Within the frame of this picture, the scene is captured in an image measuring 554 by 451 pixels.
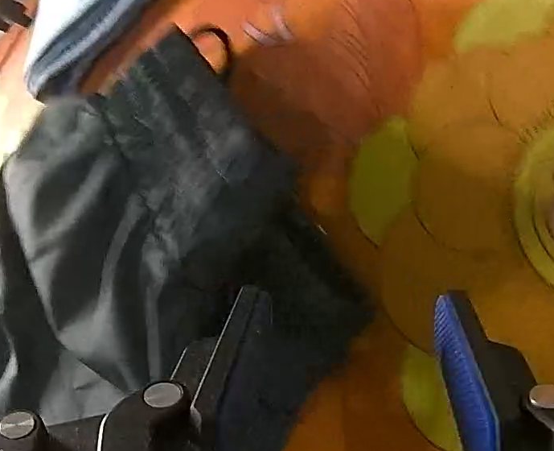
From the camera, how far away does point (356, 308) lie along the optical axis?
0.527 feet

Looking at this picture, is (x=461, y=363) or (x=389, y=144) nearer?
(x=461, y=363)

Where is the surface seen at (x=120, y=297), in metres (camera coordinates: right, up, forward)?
(-0.057, -0.027, 0.175)

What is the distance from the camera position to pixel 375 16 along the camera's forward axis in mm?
194

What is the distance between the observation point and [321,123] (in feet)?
0.644

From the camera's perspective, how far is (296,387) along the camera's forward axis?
16.6cm

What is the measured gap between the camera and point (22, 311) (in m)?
0.250

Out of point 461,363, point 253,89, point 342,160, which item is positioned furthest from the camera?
point 253,89

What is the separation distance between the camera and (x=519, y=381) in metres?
0.081

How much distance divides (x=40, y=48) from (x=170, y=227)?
23.8 centimetres

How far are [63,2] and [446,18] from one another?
0.302 meters

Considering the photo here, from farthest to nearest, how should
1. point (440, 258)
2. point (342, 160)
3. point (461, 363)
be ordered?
point (342, 160)
point (440, 258)
point (461, 363)

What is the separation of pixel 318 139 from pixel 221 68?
0.080 m

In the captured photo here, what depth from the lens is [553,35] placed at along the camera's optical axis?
0.146m

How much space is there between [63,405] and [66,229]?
11.1 centimetres

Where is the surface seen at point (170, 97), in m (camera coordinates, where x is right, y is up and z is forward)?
(-0.043, 0.050, 0.192)

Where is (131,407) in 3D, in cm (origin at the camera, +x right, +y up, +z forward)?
(-2.5, -3.1, 7.9)

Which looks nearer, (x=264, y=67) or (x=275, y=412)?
(x=275, y=412)

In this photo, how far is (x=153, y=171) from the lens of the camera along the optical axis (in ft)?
0.598

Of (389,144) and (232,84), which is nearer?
(389,144)

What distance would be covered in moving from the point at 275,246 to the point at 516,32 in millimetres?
115

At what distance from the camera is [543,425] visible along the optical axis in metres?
0.068
